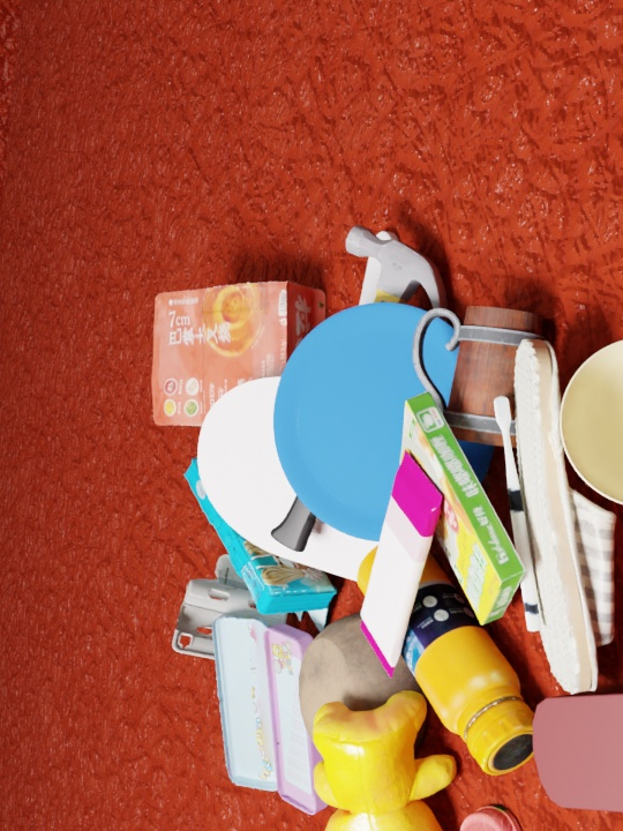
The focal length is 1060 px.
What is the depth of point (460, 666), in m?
0.909
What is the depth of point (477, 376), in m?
0.860
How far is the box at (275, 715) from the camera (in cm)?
120.5
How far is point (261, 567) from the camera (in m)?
1.180
